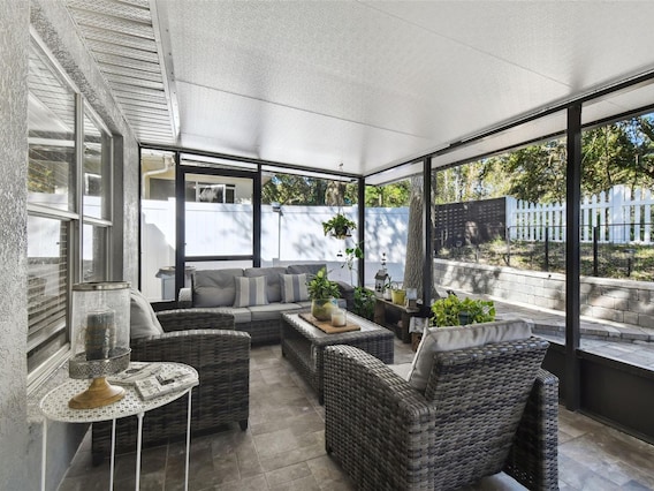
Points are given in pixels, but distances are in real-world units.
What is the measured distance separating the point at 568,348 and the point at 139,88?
4.01 meters

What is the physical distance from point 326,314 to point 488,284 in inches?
78.3

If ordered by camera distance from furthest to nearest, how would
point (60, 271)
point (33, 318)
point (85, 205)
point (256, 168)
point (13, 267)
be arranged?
point (256, 168) → point (85, 205) → point (60, 271) → point (33, 318) → point (13, 267)

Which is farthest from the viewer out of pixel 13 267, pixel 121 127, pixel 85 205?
pixel 121 127

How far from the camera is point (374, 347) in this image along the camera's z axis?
3071 millimetres

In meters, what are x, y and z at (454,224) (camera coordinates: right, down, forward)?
(1.64, -0.27, 4.37)

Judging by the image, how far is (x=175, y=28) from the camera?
207 centimetres

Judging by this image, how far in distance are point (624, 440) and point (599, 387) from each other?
1.30 feet

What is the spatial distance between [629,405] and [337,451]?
2.15 meters

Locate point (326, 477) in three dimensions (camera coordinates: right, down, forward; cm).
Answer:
(0, 131, 197)

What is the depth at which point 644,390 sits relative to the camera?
2.33m

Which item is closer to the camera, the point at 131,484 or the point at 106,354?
the point at 106,354

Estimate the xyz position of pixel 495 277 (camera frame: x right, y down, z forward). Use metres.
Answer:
(1.97, 0.37, 3.94)

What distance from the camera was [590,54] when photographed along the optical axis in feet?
6.57

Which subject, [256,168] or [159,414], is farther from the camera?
[256,168]

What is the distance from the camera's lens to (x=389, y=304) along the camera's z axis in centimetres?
477

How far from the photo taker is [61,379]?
79.8 inches

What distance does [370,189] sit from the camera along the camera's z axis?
24.6 feet

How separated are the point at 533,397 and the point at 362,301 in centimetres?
350

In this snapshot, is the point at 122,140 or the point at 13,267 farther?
the point at 122,140

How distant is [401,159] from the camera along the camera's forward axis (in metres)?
4.88

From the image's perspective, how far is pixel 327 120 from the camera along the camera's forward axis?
136 inches

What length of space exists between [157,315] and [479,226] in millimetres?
3550
